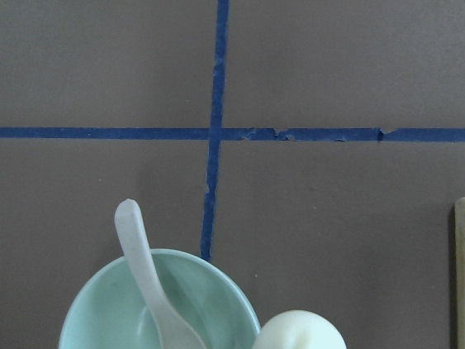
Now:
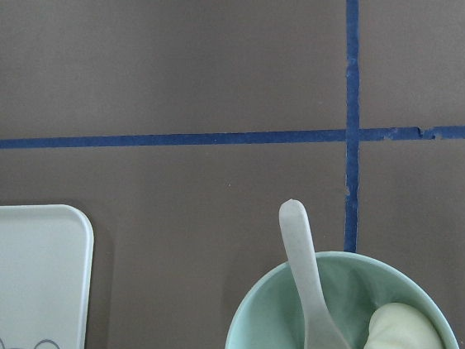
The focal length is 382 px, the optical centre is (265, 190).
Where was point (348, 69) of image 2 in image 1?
[215, 68]
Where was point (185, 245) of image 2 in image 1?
[55, 238]
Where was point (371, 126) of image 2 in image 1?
[232, 126]
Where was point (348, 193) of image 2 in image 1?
[207, 191]
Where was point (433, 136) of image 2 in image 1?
[286, 138]
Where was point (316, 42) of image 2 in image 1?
[188, 40]
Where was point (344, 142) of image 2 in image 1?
[207, 141]
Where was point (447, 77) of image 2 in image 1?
[303, 80]
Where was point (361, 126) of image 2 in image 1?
[223, 126]
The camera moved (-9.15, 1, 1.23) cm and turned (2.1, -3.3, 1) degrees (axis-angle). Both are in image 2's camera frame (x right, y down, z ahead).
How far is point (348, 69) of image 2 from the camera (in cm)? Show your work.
Match in image 1: (215, 68)
Lens distortion: small
With the camera's turn undone = (215, 68) rotated by (-2.1, 3.3, -1) degrees = (236, 85)
Parallax in x = 236 - 348 = -112 px
Pixels from centre = 236 - 265 = -29 px
Depth = (focal length * move right - pixels from centre * move ahead) / parallax = (382 * (-9.15) - (-29) * 1.23) / (-112) = (-3495.3 - (-35.67)) / (-112) = -3459.63 / (-112) = 30.9 cm
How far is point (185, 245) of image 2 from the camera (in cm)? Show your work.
Match in image 1: (55, 238)
Lens distortion: small
With the camera's turn undone = (55, 238) rotated by (-2.1, 3.3, -1) degrees = (83, 254)
Parallax in x = 83 - 185 = -102 px
Pixels from centre = 83 - 265 = -182 px
Depth = (focal length * move right - pixels from centre * move ahead) / parallax = (382 * (-9.15) - (-182) * 1.23) / (-102) = (-3495.3 - (-223.86)) / (-102) = -3271.44 / (-102) = 32.1 cm
